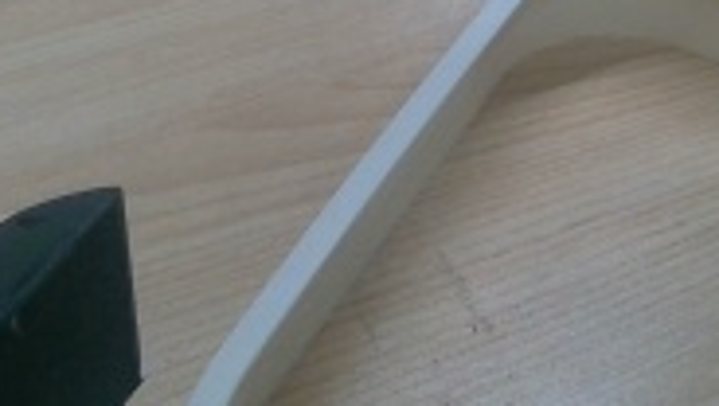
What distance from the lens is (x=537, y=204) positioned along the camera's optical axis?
186mm

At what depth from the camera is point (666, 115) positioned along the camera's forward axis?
0.653 feet

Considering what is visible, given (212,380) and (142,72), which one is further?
(142,72)

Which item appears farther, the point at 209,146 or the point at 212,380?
the point at 209,146

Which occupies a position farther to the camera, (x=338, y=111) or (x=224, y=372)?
(x=338, y=111)

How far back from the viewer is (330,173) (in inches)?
7.57

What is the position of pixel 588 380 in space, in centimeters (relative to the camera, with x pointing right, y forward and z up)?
(4.4, 16.3, -3.4)

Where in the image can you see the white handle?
[349, 267]

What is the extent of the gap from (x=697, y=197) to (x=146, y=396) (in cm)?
12.4

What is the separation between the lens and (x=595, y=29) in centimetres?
21.2

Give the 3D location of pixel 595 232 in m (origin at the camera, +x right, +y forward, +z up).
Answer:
(0.051, 0.181, -0.006)

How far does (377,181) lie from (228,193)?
0.05 metres

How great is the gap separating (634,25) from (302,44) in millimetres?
84

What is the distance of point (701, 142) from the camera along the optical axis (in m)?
0.19

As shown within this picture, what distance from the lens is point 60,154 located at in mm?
198

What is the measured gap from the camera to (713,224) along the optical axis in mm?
182

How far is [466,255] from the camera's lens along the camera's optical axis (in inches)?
7.08

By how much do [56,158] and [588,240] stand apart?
12.1 cm
